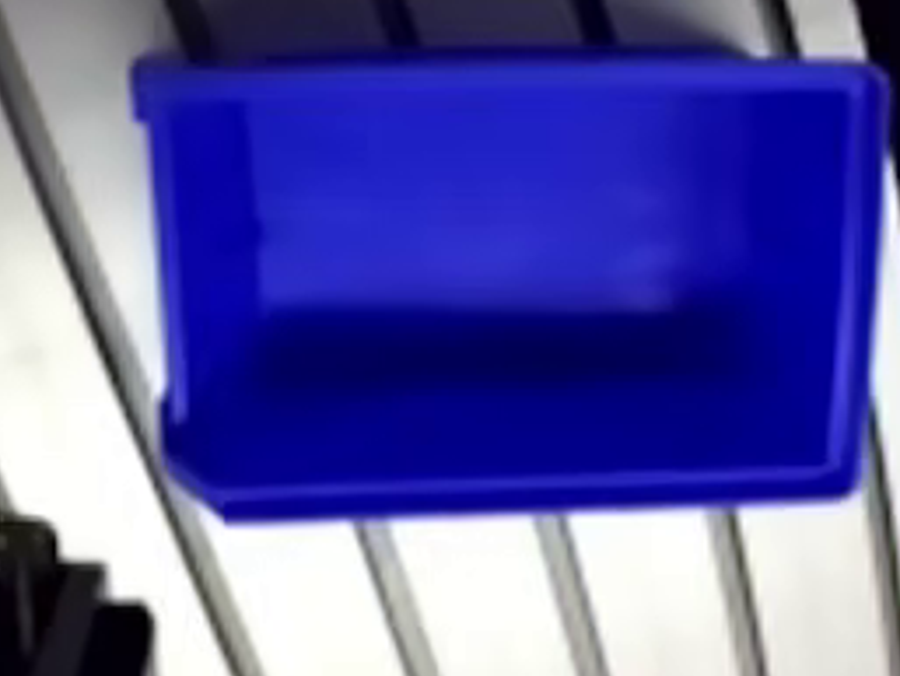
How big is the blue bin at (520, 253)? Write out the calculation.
Physical size ≈ 17.0 cm
Edge pixels: (161, 291), (875, 272)
Size in the image = √((875 - 161)² + (291 - 272)²) = 714 px
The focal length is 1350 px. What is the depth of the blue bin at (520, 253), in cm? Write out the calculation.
Depth = focal length · physical size / size in the image = 1350 · 17.0 / 714 = 32.1 cm
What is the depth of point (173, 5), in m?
0.336
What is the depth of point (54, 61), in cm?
33.7
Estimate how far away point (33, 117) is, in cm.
34.8
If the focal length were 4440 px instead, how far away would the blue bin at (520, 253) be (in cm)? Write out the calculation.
Depth = focal length · physical size / size in the image = 4440 · 17.0 / 714 = 105.7 cm
